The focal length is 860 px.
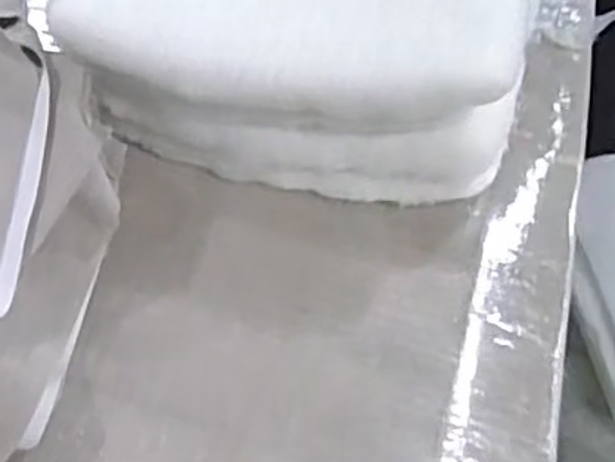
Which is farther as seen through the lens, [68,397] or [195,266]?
[195,266]

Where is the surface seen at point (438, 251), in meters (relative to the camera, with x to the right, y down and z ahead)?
(0.133, 0.020, 0.898)

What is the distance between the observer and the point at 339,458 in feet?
2.464

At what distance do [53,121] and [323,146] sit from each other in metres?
0.270

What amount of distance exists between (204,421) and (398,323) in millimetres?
210

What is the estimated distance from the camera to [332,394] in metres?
0.790

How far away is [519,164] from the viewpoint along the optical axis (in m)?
1.098

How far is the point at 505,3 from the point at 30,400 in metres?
0.552

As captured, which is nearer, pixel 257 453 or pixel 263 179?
pixel 257 453

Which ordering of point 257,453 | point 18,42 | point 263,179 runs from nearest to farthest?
1. point 257,453
2. point 18,42
3. point 263,179

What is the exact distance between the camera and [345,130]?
841 mm

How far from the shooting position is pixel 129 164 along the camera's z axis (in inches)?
37.44

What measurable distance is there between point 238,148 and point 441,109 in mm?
215

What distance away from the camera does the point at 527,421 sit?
2.615ft

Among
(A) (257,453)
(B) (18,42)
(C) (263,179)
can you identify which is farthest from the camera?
(C) (263,179)

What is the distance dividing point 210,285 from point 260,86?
0.206 meters

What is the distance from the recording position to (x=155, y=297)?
2.768 feet

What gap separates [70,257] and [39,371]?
0.131m

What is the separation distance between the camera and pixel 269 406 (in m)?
0.777

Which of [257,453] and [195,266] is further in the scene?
[195,266]

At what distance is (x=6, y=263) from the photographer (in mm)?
760

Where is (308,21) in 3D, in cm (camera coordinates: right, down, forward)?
(0.1, -19.8, 80.1)

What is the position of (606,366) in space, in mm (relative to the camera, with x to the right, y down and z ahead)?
(436, 196, 1311)
